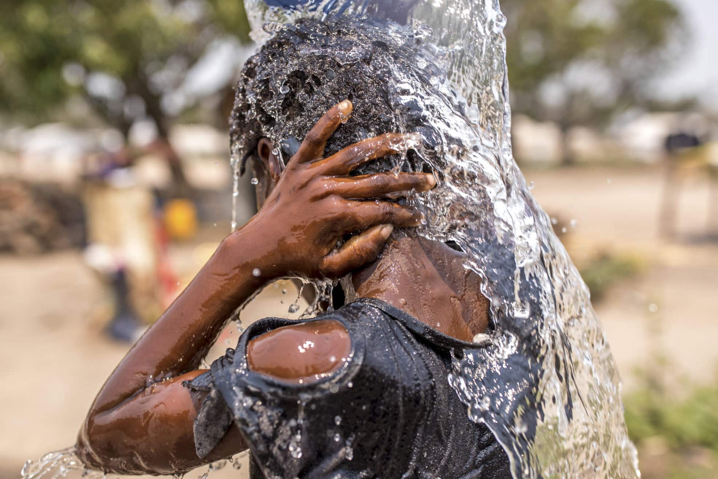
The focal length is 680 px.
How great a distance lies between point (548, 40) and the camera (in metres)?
27.3

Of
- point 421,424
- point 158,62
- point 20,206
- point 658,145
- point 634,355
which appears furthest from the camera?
point 658,145

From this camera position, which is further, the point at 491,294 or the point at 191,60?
the point at 191,60

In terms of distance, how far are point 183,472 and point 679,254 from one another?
10775 mm

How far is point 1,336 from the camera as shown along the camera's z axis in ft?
22.6

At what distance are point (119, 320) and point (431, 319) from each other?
5.99 metres

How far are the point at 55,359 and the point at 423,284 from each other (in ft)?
19.4

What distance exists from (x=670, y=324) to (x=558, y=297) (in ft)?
20.5

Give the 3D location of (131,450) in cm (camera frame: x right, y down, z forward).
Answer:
(-38, 35, 112)

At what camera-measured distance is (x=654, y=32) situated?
33.8 m

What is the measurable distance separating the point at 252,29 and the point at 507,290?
866 millimetres

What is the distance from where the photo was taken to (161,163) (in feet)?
81.5

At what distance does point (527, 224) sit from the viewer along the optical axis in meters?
1.33

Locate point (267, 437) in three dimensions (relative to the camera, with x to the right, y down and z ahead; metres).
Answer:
(-0.13, 0.28, 0.96)

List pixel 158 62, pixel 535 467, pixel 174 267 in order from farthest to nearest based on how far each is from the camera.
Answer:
pixel 158 62 > pixel 174 267 > pixel 535 467

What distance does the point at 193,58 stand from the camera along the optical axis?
14.2m

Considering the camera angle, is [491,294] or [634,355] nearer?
[491,294]

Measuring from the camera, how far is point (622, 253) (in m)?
9.47

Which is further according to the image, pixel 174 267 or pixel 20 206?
pixel 20 206

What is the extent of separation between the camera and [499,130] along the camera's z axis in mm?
1417

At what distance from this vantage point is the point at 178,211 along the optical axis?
12585mm

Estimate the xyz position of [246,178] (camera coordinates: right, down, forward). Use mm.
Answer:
(-1413, -767, 8529)

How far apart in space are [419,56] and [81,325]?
22.3 feet
